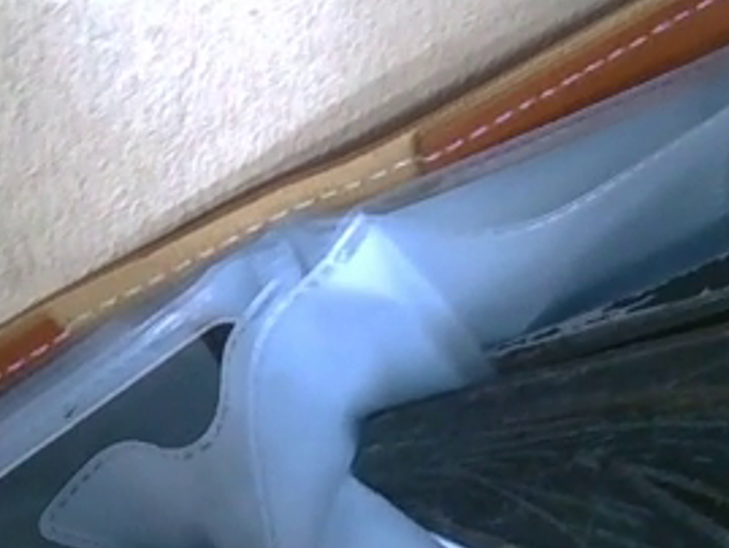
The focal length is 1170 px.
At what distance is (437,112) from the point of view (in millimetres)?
137

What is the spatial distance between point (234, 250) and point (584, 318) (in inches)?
1.86

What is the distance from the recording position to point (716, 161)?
0.15 m

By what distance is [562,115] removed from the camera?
14.2 centimetres

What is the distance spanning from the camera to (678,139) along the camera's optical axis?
0.15 m

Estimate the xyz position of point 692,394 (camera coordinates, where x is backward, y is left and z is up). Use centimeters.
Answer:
(-12.1, -3.5, -1.3)

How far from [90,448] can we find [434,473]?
4.1 centimetres

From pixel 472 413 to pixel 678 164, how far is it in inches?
1.65

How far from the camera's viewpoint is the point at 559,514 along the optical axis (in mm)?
135

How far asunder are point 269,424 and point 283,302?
1.7cm

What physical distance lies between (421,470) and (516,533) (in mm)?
14

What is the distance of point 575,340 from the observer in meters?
0.14

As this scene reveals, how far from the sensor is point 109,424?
134 millimetres

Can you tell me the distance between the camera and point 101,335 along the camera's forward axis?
0.13 m

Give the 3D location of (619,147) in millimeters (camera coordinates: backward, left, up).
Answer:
(-143, -31, 15)

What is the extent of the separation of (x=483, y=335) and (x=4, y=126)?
0.205 ft

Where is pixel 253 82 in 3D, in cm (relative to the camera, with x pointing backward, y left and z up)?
(-12.5, 1.1, 2.0)

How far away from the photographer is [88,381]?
13.0cm
